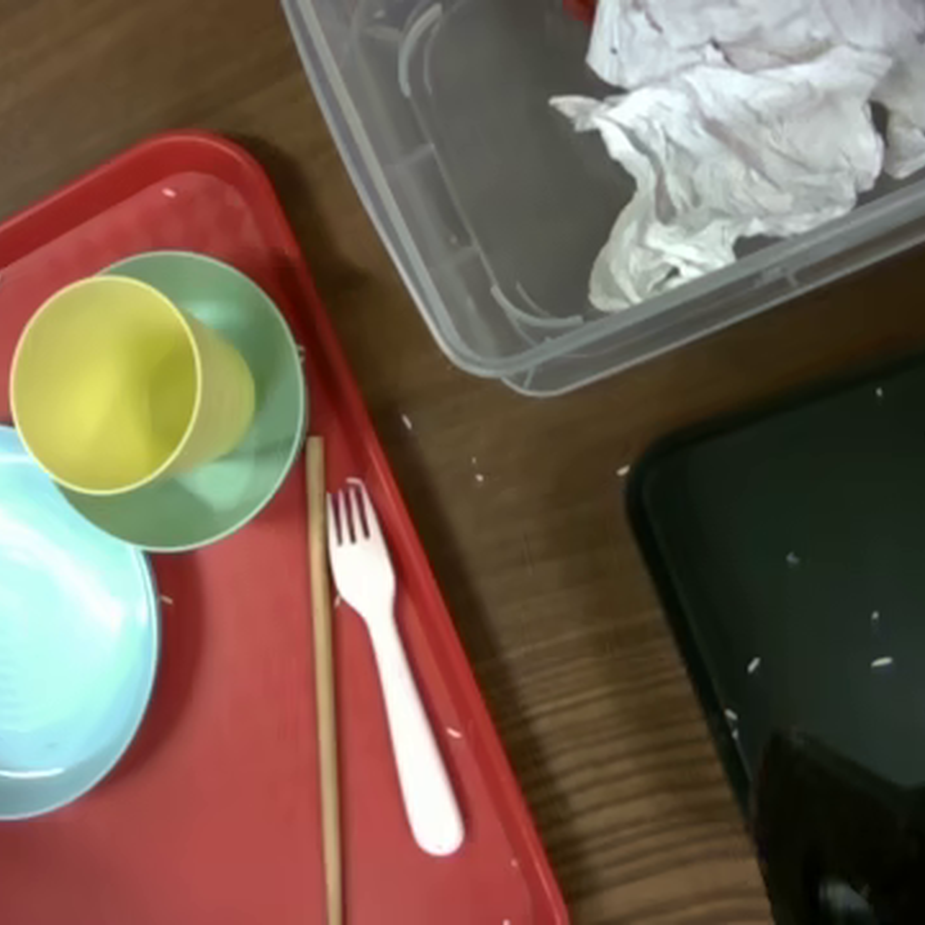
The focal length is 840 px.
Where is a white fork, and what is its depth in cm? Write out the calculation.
Location: (366, 579)
Edges: (339, 493), (447, 854)
Size in pixels = √((447 - 339)² + (854 - 493)²) = 377 px
Real size ≈ 15.8 cm
Depth = focal length × real size / size in pixels = 840 × 15.8 / 377 = 35.2 cm
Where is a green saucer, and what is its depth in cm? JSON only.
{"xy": [188, 510], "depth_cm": 33.9}
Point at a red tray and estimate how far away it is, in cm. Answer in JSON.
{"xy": [183, 846], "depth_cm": 38.4}
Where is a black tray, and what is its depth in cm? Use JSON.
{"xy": [782, 499], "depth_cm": 32.1}
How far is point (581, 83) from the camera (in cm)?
33.4
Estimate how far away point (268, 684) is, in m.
0.372
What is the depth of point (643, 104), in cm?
30.3
